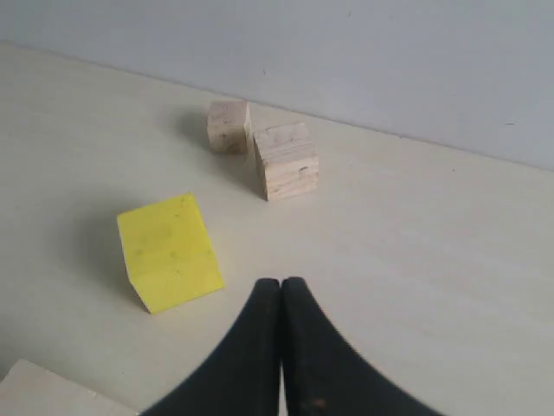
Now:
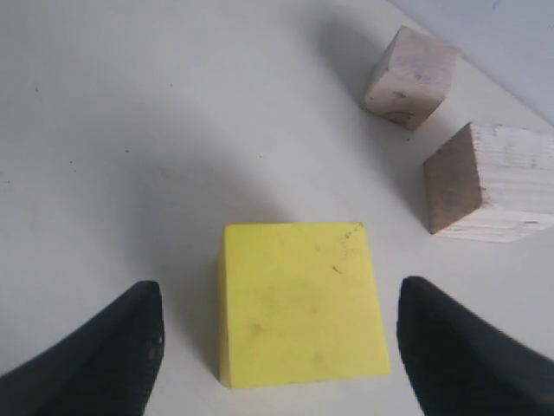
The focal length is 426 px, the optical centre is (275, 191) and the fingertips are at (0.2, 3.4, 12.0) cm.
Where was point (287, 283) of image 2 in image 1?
[153, 229]
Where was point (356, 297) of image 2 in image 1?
[190, 223]
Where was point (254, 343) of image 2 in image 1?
[139, 258]
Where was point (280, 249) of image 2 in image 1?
[147, 216]
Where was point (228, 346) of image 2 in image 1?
[126, 264]
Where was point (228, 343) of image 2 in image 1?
[126, 264]
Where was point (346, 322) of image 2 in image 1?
[186, 235]
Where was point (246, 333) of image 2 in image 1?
[133, 255]
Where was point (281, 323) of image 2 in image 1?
[151, 246]
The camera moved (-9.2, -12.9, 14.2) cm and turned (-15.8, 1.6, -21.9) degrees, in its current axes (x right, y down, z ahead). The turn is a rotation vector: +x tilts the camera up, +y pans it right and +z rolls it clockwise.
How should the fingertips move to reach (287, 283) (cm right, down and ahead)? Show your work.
Match in image 1: (153, 229)
Lens distortion: small
Without the rotation = (153, 229) rotated by (15.8, -1.6, 21.9) degrees = (154, 60)
Disparity in y = 60 - 283 = -223 px
Pixels from centre = 60 - 191 = -131 px
Depth = (focal length * move down - pixels from centre * move ahead) / disparity = (426 * (-12.9) - (-131) * 14.2) / (-223) = (-5495.4 - (-1860.2)) / (-223) = -3635.2 / (-223) = 16.3 cm
Right of the camera = (x - centre x) * depth / focal length = (287 - 275) * 16.3 / 426 = 0.5 cm
Down from the camera = (y - centre y) * depth / focal length = (283 - 191) * 16.3 / 426 = 3.5 cm
From the fingertips = (right, down, depth) - fingertips = (0.5, 3.5, 16.3) - (0.2, 3.4, 12.0) = (0.3, 0.1, 4.3) cm
Between the fingers? no
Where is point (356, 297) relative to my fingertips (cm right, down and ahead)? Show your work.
Match in image 1: (190, 223)
Lens distortion: small
Without the rotation = (190, 223) rotated by (15.8, -1.6, 21.9) degrees = (192, 69)
Disparity in y = 69 - 297 = -228 px
Pixels from centre = 69 - 191 = -122 px
Depth = (focal length * move down - pixels from centre * move ahead) / disparity = (426 * (-12.9) - (-122) * 14.2) / (-228) = (-5495.4 - (-1732.4)) / (-228) = -3763 / (-228) = 16.5 cm
Right of the camera = (x - centre x) * depth / focal length = (356 - 275) * 16.5 / 426 = 3.1 cm
Down from the camera = (y - centre y) * depth / focal length = (297 - 191) * 16.5 / 426 = 4.1 cm
From the fingertips = (right, down, depth) - fingertips = (3.1, 4.1, 16.5) - (0.2, 3.4, 12.0) = (2.9, 0.7, 4.5) cm
Between the fingers? no
